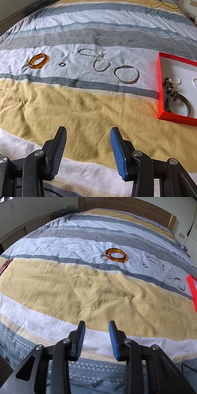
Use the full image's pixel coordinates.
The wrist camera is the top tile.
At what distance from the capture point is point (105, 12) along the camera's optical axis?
27.75 inches

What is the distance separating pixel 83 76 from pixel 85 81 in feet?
0.064

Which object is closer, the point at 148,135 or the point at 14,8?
the point at 148,135

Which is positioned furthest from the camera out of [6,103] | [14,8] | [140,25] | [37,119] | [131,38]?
[14,8]

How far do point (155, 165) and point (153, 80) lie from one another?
0.920 ft

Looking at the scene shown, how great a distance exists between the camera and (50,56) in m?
0.406

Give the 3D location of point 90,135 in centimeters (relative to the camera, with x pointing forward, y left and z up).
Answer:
(23.2, 1.5, -7.3)

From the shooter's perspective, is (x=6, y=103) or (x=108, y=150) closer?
(x=108, y=150)

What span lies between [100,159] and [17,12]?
212.4 centimetres

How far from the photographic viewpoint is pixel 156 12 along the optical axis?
0.764m

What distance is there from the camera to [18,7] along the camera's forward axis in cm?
118.9

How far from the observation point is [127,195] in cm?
15.5

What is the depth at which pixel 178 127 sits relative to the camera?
0.225 m

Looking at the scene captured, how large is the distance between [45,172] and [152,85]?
308 millimetres

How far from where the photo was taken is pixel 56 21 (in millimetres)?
677

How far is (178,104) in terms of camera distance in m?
0.262

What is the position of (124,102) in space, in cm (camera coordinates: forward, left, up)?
(27.9, -6.0, -0.9)
